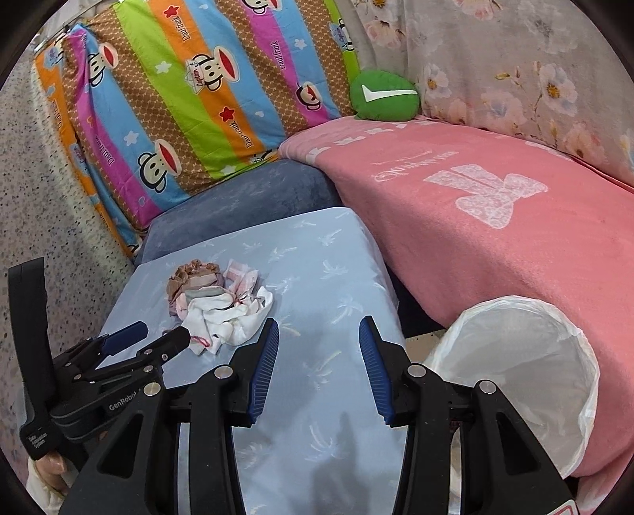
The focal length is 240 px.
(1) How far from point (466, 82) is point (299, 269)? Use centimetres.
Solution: 99.0 centimetres
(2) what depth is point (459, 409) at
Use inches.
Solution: 2.6 inches
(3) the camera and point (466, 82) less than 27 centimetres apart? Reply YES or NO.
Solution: NO
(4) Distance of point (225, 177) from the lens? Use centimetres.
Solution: 100.3 centimetres
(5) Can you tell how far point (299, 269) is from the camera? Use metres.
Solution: 0.416 metres
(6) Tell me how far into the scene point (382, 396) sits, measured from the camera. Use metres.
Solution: 0.078 metres
